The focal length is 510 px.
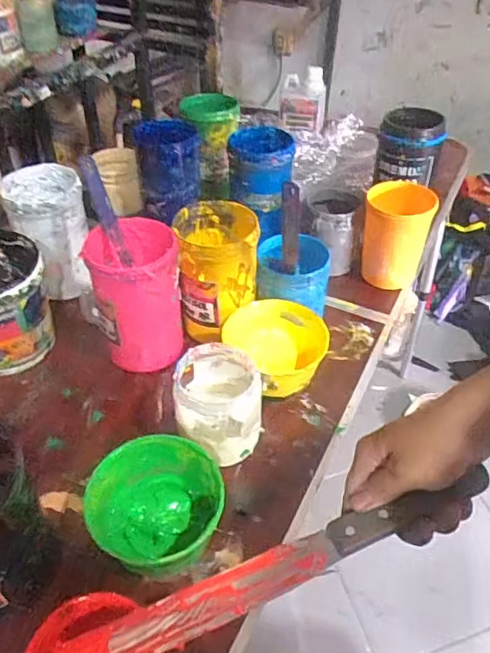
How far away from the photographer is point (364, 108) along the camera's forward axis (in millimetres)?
2523

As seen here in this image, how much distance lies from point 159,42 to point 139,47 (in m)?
0.095

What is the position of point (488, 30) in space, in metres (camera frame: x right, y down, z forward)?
(0.839, -1.021, 1.759)

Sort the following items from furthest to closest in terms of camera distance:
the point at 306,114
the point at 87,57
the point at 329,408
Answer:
the point at 87,57
the point at 306,114
the point at 329,408

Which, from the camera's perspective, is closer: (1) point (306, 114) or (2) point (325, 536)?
(2) point (325, 536)

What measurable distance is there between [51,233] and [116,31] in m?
1.043

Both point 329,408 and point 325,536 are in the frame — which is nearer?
point 325,536

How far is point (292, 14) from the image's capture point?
5.872 ft

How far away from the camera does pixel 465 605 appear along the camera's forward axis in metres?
1.049

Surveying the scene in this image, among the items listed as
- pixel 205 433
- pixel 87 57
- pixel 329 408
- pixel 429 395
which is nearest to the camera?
pixel 205 433

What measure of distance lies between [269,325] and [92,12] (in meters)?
0.965

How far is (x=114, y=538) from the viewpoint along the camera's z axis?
44.6 cm

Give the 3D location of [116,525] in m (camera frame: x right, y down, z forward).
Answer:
(-0.113, 0.176, 0.452)

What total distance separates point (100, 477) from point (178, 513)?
0.079 metres

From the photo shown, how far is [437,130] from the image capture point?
2.284ft

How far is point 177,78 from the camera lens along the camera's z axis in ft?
4.968

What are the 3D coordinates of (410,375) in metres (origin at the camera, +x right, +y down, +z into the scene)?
(0.482, 0.142, 1.493)

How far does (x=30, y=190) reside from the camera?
67.3cm

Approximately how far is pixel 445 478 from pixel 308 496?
18.6cm

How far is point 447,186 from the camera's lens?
984 mm

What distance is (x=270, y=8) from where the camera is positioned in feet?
5.901

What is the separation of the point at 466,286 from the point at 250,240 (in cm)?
130.1

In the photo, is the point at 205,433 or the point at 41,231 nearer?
the point at 205,433
